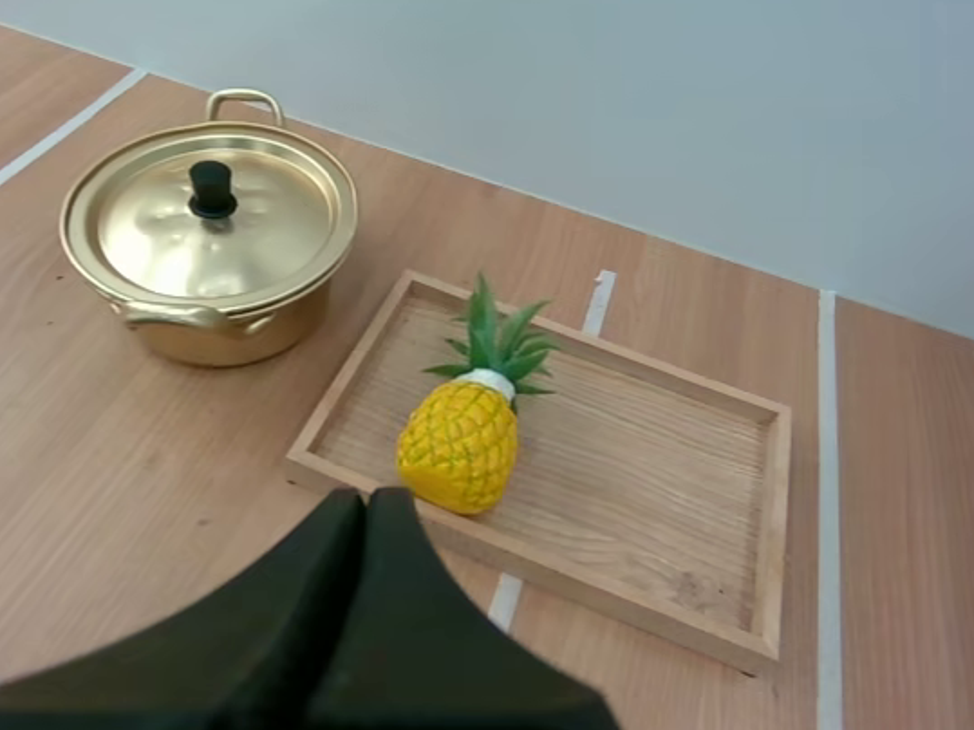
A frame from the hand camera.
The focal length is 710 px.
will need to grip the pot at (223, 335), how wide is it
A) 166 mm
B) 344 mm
A
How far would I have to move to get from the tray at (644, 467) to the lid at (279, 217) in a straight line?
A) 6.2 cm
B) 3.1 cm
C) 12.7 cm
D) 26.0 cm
D
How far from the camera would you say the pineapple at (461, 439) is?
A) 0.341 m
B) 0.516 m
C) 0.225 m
A
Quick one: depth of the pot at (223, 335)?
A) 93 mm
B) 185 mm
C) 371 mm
C
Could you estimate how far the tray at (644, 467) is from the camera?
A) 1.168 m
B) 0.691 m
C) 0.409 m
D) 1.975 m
C
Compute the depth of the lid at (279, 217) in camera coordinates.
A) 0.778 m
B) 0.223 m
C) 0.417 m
C
